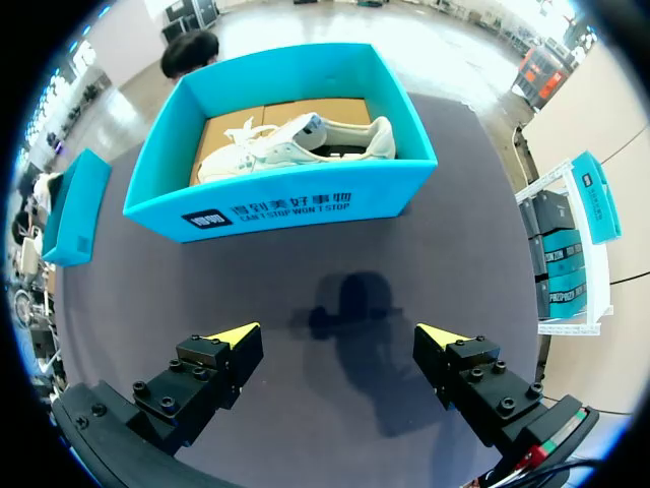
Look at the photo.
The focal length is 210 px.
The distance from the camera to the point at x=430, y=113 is 38 centimeters.
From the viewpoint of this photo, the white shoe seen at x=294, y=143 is 20 centimeters away.
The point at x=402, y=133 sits 24 centimeters from the camera.
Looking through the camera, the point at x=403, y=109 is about 22 centimeters away.
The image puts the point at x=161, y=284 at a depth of 28 centimeters.
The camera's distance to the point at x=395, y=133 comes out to 26 centimeters.
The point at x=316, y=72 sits 30 centimeters from the camera.
